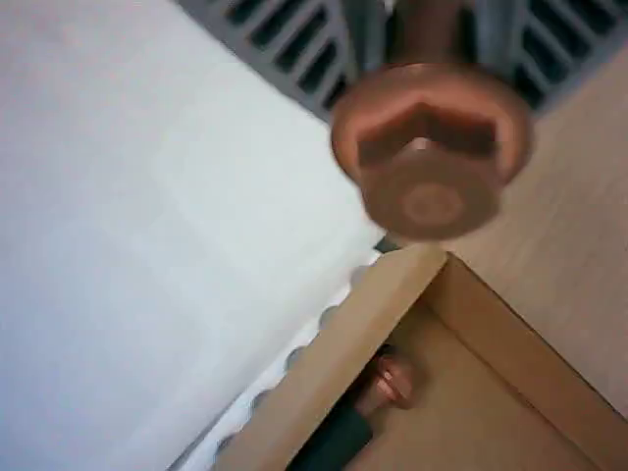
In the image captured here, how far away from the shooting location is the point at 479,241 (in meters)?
0.26

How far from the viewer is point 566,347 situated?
245mm

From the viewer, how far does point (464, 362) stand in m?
0.26
